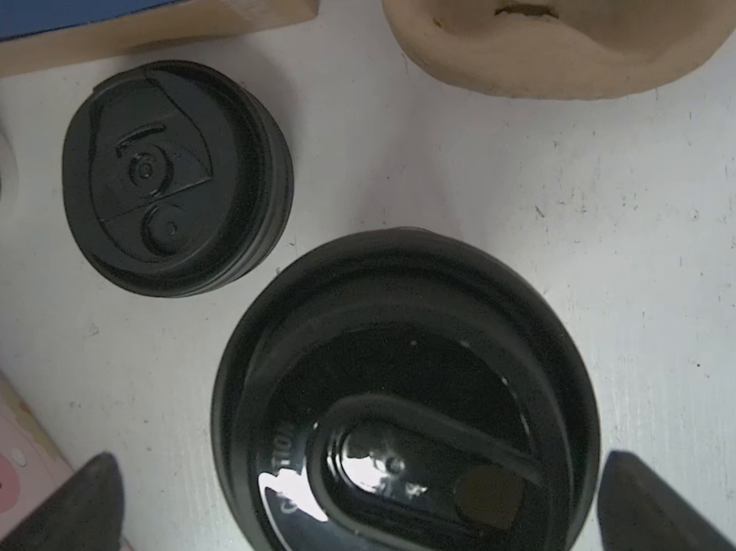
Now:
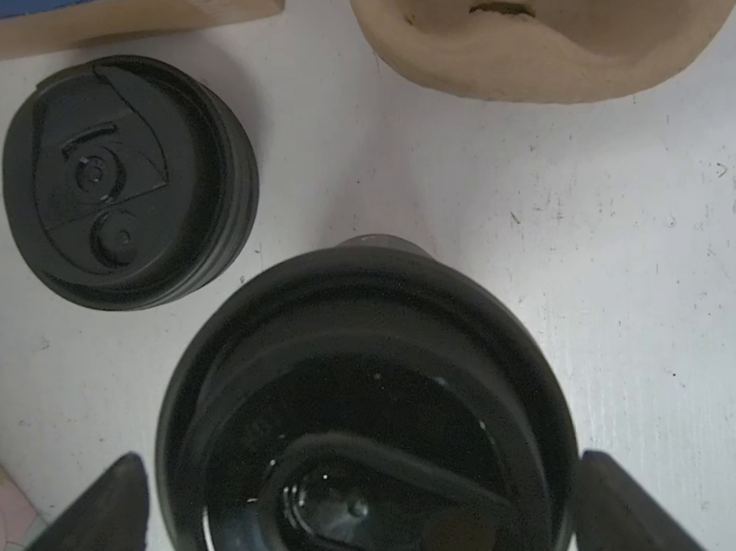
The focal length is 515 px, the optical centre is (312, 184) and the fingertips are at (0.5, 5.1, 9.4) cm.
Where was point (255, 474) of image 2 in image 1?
[302, 431]
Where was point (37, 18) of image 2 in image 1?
[95, 27]
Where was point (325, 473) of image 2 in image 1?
[365, 431]
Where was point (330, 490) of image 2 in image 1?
[370, 447]
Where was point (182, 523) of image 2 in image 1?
[236, 477]
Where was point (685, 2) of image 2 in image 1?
[702, 0]
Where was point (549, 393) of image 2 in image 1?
[567, 360]
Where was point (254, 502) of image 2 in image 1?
[301, 457]
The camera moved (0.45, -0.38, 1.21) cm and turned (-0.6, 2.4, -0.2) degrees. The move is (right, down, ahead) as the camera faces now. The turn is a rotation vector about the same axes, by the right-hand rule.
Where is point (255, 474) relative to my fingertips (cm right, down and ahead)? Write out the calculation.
Match in image 1: (302, 431)
Lens distortion: small
Corrected for the turn = (302, 431) rotated by (0.6, -2.4, 0.2) degrees = (280, 425)
Parallax in y = 425 - 474 = -49 px
Pixels from centre = 425 - 184 = 241 px
Depth = (focal length × move down - pixels from centre × move ahead) / parallax = (515 × (-0.38) - 241 × 1.21) / (-49) = (-195.7 - 291.61) / (-49) = -487.31 / (-49) = 9.9 cm
Right of the camera ≈ -1.1 cm
Down from the camera ≈ 5.3 cm
From the fingertips = (right, down, depth) - fingertips = (-1.1, 5.3, 9.9) - (0.5, 5.1, 9.4) = (-1.6, 0.2, 0.5) cm
If I closed now, would that point be between the fingertips? yes
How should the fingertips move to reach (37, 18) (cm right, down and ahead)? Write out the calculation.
Match in image 1: (95, 27)
Lens distortion: small
Corrected for the turn = (95, 27) rotated by (0.6, -2.4, 0.2) degrees = (69, 17)
Parallax in x = 69 - 37 = 32 px
Pixels from centre = 69 - 312 = -243 px
Depth = (focal length × move right - pixels from centre × move ahead) / parallax = (515 × 0.45 - (-243) × 1.21) / 32 = (231.75 - (-294.03)) / 32 = 525.78 / 32 = 16.4 cm
Right of the camera ≈ -8.8 cm
Down from the camera ≈ -5.0 cm
From the fingertips = (right, down, depth) - fingertips = (-8.8, -5.0, 16.4) - (0.5, 5.1, 9.4) = (-9.3, -10.1, 7.0) cm
If I closed now, would that point be between the fingertips? no
